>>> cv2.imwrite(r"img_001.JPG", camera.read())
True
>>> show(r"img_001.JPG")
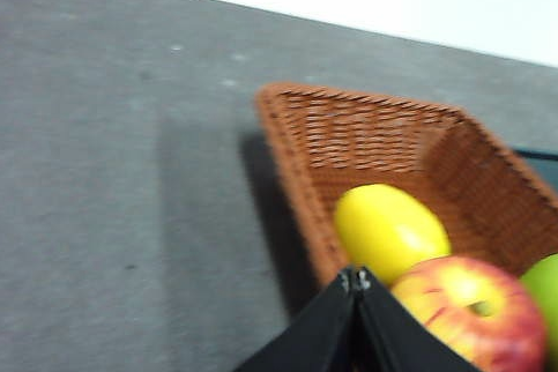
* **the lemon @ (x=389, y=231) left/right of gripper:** Right.
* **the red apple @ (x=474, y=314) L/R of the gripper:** Right.
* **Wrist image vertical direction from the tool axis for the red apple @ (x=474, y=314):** Down.
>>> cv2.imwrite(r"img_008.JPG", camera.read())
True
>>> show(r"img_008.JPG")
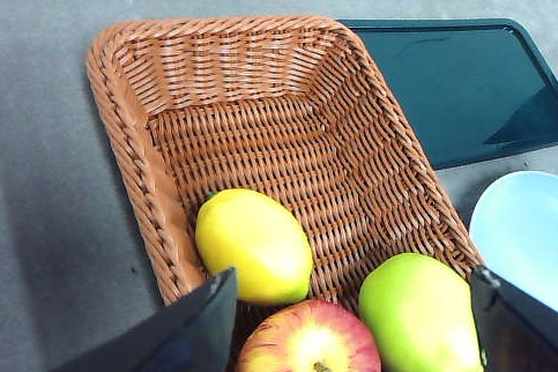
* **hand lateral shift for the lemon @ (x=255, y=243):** Left 5.7 cm.
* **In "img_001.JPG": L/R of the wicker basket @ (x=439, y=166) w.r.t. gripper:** Right.
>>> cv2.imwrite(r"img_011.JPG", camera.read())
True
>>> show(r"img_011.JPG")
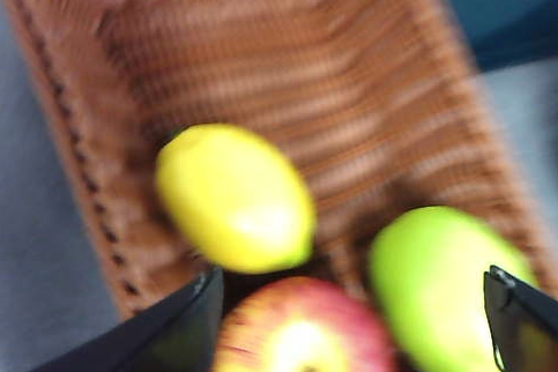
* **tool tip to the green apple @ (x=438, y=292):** 11.5 cm.
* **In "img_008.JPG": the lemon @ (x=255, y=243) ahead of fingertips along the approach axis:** 15.7 cm.
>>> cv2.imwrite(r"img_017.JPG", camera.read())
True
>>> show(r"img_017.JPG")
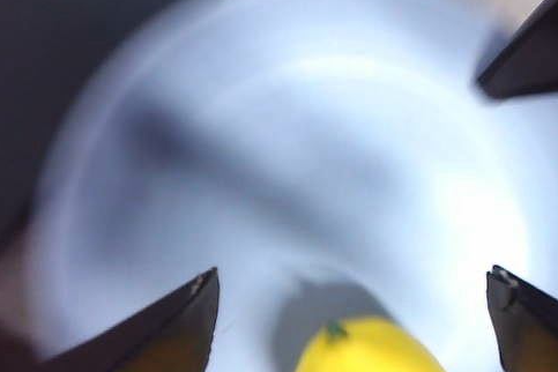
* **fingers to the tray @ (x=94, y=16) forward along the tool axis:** 20.2 cm.
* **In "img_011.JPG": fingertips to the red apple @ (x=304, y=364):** Left 2.1 cm / down 7.0 cm / forward 6.3 cm.
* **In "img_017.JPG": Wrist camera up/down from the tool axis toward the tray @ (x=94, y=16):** Up.
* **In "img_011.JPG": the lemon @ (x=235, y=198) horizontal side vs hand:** Left.
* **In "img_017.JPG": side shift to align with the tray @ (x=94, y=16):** Left 14.6 cm.
